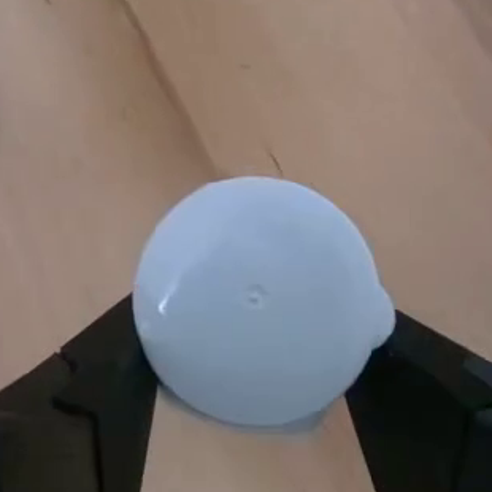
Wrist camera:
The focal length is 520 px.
Input: What's the minimum gripper opening that fits around the white cap at pixel 264,307 (cm)?
Output: 3.9cm
Input: What's the range from the camera to the white cap at pixel 264,307 (cm)?
Output: 7.9cm
